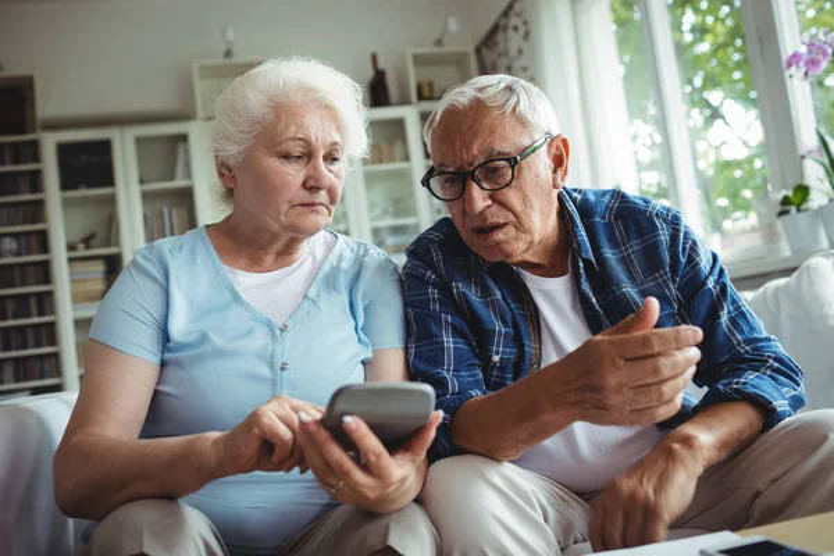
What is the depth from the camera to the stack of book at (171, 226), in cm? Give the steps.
Edge pixels: (144, 228), (191, 216)
Real span across the view ≈ 29.4 cm
Span in the image = sqrt((191 - 144)^2 + (228 - 216)^2) = 49 px
Focal length ≈ 780 px
Depth = focal length * real span / span in the image = 780 * 29.4 / 49 = 468.0 cm
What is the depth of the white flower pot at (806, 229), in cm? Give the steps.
Edge pixels: (796, 212), (810, 254)
Real span across the view ≈ 14.5 cm
Span in the image = sqrt((810 - 796)^2 + (254 - 212)^2) = 44 px
Depth = focal length * real span / span in the image = 780 * 14.5 / 44 = 257.0 cm
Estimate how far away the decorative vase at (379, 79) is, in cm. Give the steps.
Edge pixels: (373, 51), (380, 107)
Real span across the view ≈ 36.0 cm
Span in the image = sqrt((380 - 373)^2 + (107 - 51)^2) = 56 px
Depth = focal length * real span / span in the image = 780 * 36.0 / 56 = 501.4 cm
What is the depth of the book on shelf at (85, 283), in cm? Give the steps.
Edge pixels: (88, 259), (88, 302)
Real span across the view ≈ 26.0 cm
Span in the image = 302 - 259 = 43 px
Depth = focal length * real span / span in the image = 780 * 26.0 / 43 = 471.6 cm
